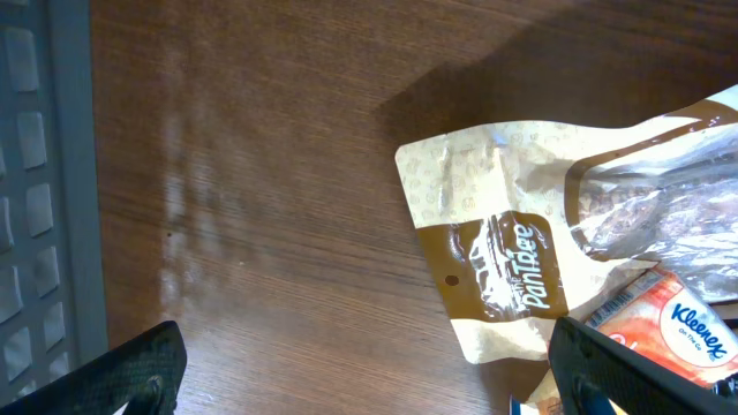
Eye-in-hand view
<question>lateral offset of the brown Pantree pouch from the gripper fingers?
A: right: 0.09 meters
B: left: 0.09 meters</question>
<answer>A</answer>
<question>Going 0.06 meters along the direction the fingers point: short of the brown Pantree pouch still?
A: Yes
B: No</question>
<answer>A</answer>
